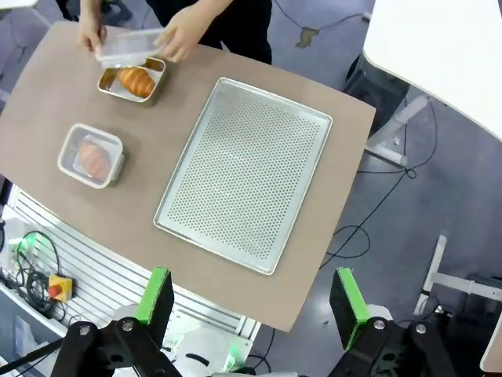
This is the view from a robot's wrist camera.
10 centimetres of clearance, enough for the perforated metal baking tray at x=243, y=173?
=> no
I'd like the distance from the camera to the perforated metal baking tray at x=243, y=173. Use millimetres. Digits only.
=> 663
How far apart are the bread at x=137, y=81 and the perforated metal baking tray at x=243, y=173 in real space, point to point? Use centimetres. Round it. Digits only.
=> 37
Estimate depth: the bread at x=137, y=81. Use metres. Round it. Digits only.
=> 0.66
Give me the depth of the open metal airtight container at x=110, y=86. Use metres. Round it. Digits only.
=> 0.71
